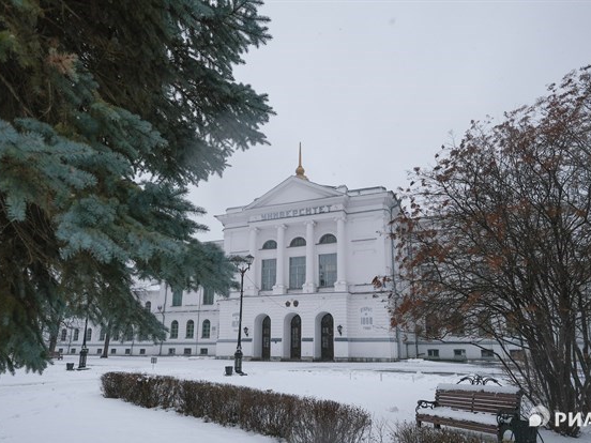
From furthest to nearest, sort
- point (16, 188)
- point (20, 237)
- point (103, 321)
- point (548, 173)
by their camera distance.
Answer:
point (548, 173)
point (103, 321)
point (20, 237)
point (16, 188)

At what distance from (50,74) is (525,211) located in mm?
7147

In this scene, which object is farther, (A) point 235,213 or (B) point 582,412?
(A) point 235,213

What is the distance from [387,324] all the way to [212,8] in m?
29.8

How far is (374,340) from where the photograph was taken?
103 ft

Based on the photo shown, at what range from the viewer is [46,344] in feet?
13.9

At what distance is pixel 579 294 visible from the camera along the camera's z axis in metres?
7.36

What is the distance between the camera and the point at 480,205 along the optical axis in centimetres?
816

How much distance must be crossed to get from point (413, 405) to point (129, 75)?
31.2ft

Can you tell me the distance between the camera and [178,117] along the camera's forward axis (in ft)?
16.2

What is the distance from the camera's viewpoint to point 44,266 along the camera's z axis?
3975 mm

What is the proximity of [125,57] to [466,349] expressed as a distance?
3507 centimetres

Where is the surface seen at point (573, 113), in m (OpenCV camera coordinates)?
(4.64, -1.80, 7.44)

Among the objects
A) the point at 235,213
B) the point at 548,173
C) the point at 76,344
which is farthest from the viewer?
the point at 76,344

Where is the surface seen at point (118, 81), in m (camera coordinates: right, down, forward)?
(-1.58, -1.24, 3.94)

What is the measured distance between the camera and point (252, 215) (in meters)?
37.8

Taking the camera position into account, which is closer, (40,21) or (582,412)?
(40,21)

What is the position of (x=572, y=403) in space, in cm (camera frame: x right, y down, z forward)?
(464, 306, 747)

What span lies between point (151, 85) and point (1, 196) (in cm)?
164

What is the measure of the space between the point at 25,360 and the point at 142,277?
3.91 feet

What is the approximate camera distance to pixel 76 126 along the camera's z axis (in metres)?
2.87

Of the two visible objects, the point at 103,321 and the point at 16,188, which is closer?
the point at 16,188

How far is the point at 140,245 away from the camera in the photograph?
2.27 meters
